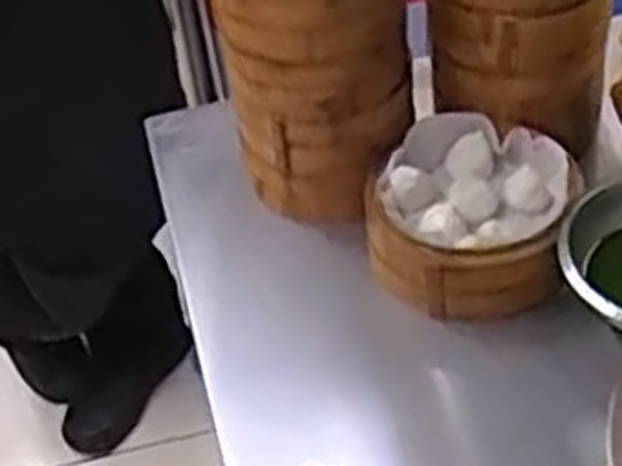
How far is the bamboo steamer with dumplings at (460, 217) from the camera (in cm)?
92.8
